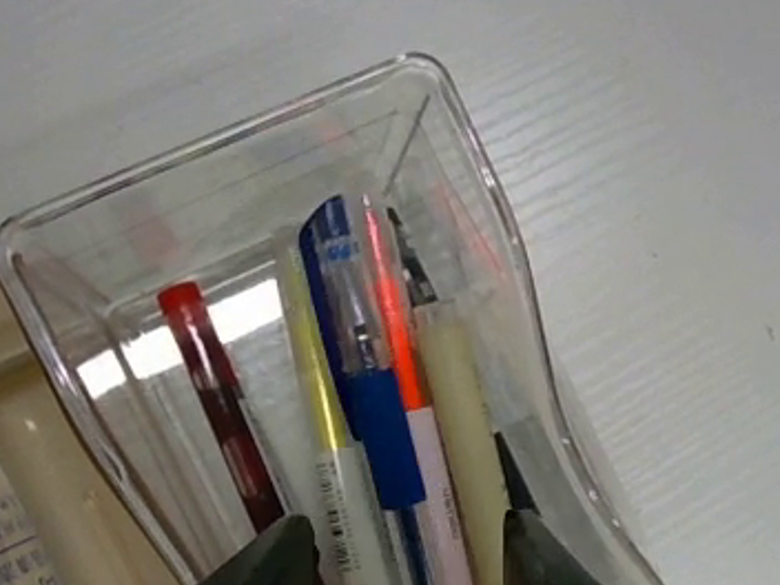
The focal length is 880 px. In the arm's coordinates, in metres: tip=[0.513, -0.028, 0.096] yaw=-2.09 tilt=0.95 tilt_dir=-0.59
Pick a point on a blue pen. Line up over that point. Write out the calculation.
Blue pen: pixel (373, 435)
Spot straight below the gripper: (397, 521)
Gap right in the picture ≈ -0.005 m
Gap up in the picture ≈ 0.019 m
Picture right, in the arm's axes = (cos(yaw), sin(yaw)) = (cos(-2.09), sin(-2.09)) = (-0.496, -0.868)
Picture up, in the arm's axes = (-sin(yaw), cos(yaw)) = (0.868, -0.496)
Move = gap right * picture right + gap up * picture up = -0.005 * (-0.496, -0.868) + 0.019 * (0.868, -0.496) = (0.019, -0.005) m
Target = tip + move = (0.513, -0.028) + (0.019, -0.005) = (0.532, -0.033) m
Length of the move = sqrt(0.019^2 + (-0.005)^2) = 0.01965 m
Lined up before moving (within 0.02 m)? 0.01965 < 0.02, so yes
